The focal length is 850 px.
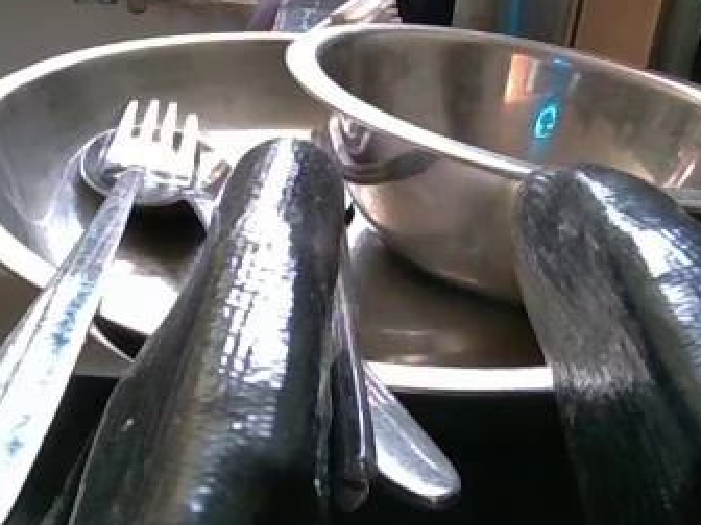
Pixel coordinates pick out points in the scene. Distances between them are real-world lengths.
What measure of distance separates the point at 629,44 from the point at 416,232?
20.7cm

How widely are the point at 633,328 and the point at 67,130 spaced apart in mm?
173

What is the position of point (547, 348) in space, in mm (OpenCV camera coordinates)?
(21, 9, 95)

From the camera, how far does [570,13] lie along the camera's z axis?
34.6 centimetres

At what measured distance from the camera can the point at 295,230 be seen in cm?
7.8

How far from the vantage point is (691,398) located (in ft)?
0.209

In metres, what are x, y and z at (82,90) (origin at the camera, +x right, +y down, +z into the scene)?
(-0.072, -0.046, 0.219)

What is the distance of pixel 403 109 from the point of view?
23.3 centimetres

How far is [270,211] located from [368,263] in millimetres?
124

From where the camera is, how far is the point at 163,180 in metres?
0.208

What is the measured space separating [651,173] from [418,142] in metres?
0.083

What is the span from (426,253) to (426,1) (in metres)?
0.299

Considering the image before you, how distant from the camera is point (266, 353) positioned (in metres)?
0.062

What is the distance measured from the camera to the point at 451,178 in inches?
6.76

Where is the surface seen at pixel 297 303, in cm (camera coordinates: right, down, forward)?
(-0.4, 0.3, 6.8)

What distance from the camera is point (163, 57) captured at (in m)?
0.244

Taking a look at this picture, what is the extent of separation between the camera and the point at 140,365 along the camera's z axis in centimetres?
6.7
